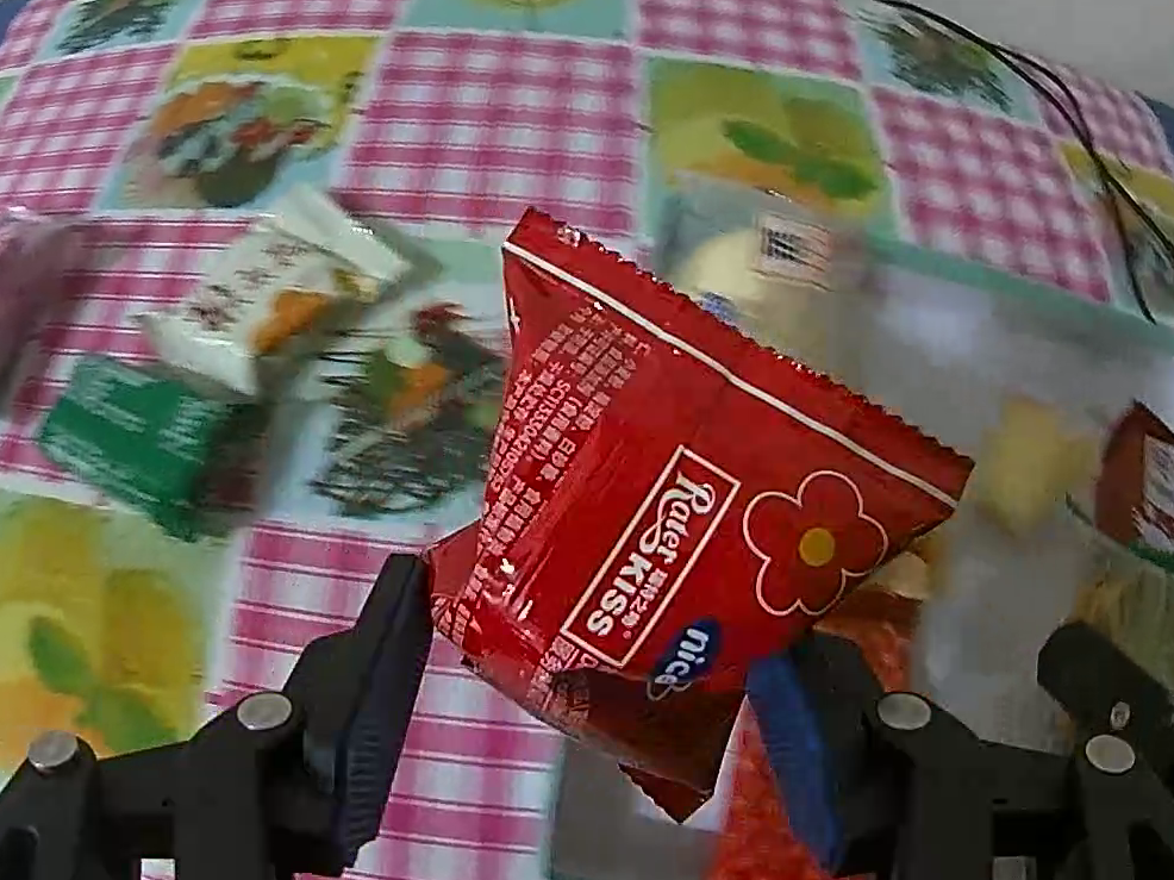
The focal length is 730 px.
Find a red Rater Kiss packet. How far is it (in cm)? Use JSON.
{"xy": [687, 494], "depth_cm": 8.8}
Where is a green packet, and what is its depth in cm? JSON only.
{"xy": [138, 435], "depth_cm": 20.7}
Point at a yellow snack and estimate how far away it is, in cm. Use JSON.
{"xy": [1031, 457], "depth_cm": 21.5}
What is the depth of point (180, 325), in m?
0.234
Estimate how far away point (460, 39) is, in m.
0.332
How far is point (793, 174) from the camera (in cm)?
30.5
